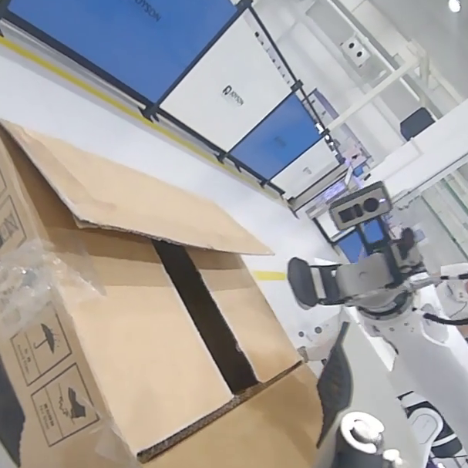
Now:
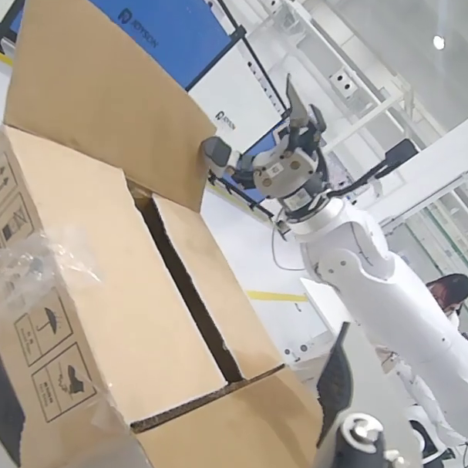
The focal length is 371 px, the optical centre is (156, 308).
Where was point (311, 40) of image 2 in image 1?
[321, 6]
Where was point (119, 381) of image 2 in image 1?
[122, 404]
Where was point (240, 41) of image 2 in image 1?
[247, 10]
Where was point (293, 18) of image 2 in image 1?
out of view
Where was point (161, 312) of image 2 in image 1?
[168, 319]
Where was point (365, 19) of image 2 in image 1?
out of view
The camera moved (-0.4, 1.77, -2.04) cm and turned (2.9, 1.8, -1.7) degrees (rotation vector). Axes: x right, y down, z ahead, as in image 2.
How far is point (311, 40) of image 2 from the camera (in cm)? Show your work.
Match in image 1: (321, 6)
Lens distortion: too large to triangulate
Estimated depth: about 495.4 cm
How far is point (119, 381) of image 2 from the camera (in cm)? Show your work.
Match in image 1: (122, 404)
Lens distortion: small
With the camera's turn undone = (122, 404) rotated by (-2.9, -1.8, 1.7) degrees = (106, 423)
Disparity in y = 423 - 381 = 42 px
Pixels from centre = 423 - 308 = 115 px
Depth = (focal length * move down - pixels from centre * move ahead) / disparity = (371 * 1.77 - 115 * (-2.04)) / 42 = (656.67 - (-234.6)) / 42 = 891.27 / 42 = 21.2 cm
